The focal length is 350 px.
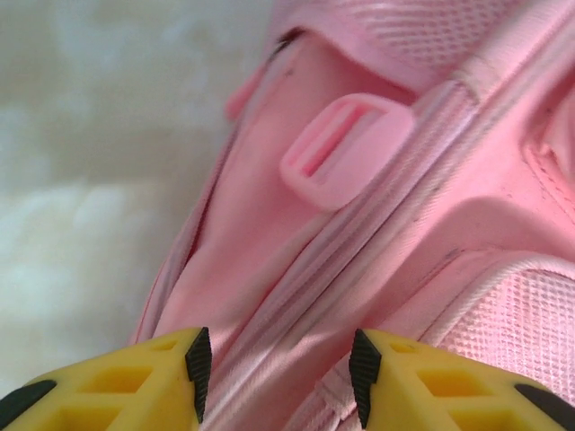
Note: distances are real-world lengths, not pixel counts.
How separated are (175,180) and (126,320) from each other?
0.209ft

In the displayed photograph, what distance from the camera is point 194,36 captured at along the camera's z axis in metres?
0.14

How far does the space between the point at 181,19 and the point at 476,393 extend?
154 millimetres

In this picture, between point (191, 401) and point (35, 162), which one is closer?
point (191, 401)

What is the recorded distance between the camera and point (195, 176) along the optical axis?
148 millimetres

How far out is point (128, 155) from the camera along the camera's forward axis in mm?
142

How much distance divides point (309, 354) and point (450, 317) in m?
0.04

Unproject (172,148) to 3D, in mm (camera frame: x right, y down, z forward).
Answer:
(-45, -29, 145)

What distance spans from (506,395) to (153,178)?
133 mm

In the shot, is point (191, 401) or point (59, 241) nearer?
point (191, 401)

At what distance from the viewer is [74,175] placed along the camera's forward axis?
5.44 inches

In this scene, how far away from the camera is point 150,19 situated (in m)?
0.14

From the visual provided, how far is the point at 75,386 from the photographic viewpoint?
0.06 m

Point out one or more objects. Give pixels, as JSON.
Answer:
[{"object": "pink plastic buckle", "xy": [346, 148]}]

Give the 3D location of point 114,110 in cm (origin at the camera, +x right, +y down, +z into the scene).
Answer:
(-6.6, -4.2, 13.8)

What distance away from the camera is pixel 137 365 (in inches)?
2.81

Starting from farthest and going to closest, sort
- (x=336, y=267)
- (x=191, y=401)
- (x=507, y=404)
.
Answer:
(x=336, y=267) > (x=191, y=401) > (x=507, y=404)

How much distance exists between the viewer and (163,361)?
7.2 cm
